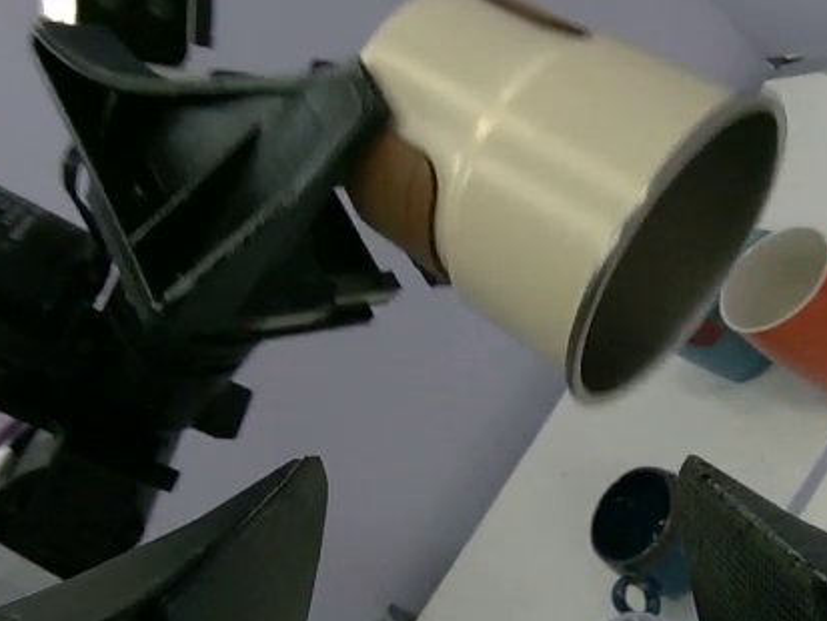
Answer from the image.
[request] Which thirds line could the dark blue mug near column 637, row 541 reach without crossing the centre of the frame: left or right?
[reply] right
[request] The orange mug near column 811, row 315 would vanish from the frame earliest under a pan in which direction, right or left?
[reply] left
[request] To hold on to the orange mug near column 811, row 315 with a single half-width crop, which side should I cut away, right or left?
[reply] left
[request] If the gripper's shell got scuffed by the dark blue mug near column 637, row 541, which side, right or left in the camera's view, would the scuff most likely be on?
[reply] right
